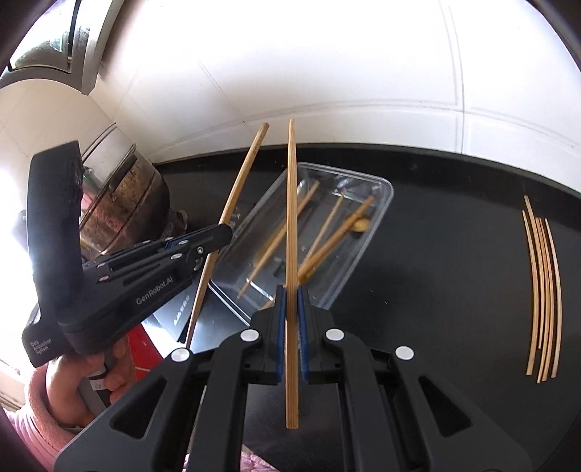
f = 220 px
The dark pot seen at <124, 203> sits deeper in the scene than pixel <443, 358>, by 0.164 m.
Pixel <128, 88> sits deeper in the scene than pixel <324, 231>, by 0.186 m.
Pixel <226, 257> sits deeper in the scene than pixel <336, 220>, by 0.066 m.
Pixel <224, 328> sits deeper in the scene than pixel <176, 373>, by 0.257 m.
The estimated distance from pixel <443, 358> to pixel <176, 373> is 0.241 m.
Straight-line distance, pixel <336, 220> to the dark pot seen at <124, 203>: 0.382 m.
